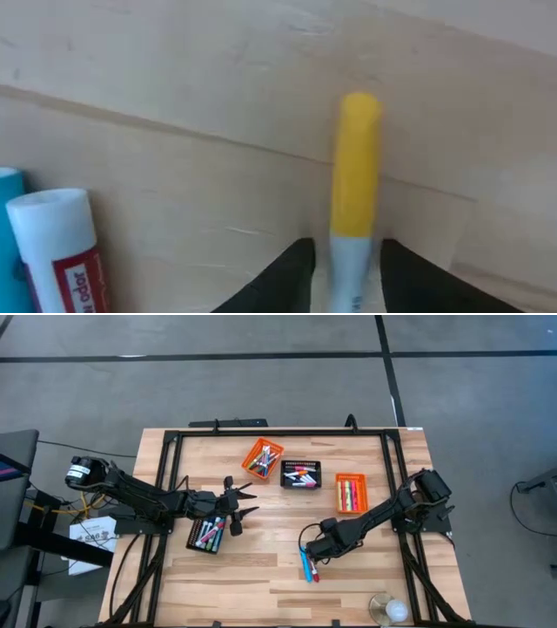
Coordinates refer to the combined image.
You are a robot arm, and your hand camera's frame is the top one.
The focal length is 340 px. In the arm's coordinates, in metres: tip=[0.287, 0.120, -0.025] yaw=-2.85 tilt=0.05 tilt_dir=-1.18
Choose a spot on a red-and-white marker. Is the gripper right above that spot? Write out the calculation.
Red-and-white marker: at (61, 268)
Going straight down, the gripper lands at: (345, 251)
Error right in the picture ≈ -0.075 m
Error up in the picture ≈ 0.006 m, ignoring height (the point only appears below the landing spot because of the viewpoint)
Picture right, in the arm's axes = (cos(yaw), sin(yaw)) = (cos(-2.85), sin(-2.85)) = (-0.958, -0.287)
Picture up, in the arm's axes = (-sin(yaw), cos(yaw)) = (0.287, -0.958)
Move = error right × picture right + error up × picture up = -0.075 × (-0.958, -0.287) + 0.006 × (0.287, -0.958) = (0.074, 0.016) m
New position = tip + move = (0.287, 0.120) + (0.074, 0.016) = (0.361, 0.136) m
Distance to move = √(0.074² + 0.016²) = 0.076 m
Lined up (within 0.02 m)? 0.076 ≥ 0.02, so no
